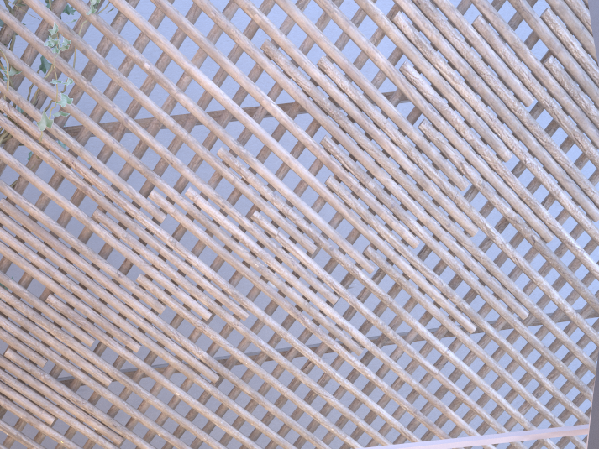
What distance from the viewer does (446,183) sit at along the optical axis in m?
2.56

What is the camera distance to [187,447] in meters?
2.45

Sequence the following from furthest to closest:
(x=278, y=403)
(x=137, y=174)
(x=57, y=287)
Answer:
1. (x=137, y=174)
2. (x=278, y=403)
3. (x=57, y=287)

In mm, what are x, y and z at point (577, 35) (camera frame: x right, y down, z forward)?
(876, -542, 2613)

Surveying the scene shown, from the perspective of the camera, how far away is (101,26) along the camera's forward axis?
7.94ft

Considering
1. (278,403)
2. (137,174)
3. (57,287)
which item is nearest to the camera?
(57,287)

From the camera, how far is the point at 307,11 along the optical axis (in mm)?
3742

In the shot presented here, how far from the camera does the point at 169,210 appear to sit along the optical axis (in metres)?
2.44

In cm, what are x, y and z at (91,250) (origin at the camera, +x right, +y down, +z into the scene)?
(-68, 8, 242)

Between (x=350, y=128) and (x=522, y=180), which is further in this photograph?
(x=522, y=180)

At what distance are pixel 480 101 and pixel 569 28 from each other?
34 cm

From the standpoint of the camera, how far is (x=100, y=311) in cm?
242

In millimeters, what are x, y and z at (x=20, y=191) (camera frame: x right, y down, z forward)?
(-894, -93, 2447)

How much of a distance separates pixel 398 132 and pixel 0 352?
2.43 m

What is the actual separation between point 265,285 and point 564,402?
1.23m

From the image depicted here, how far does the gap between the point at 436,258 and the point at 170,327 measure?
176 cm

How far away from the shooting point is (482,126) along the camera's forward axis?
2.57 metres

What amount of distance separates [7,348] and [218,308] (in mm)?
747

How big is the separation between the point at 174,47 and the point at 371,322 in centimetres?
103

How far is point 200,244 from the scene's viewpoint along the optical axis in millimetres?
2514

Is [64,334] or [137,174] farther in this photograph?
[137,174]

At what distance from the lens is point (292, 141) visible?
3.75 meters

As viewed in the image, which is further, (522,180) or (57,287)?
(522,180)
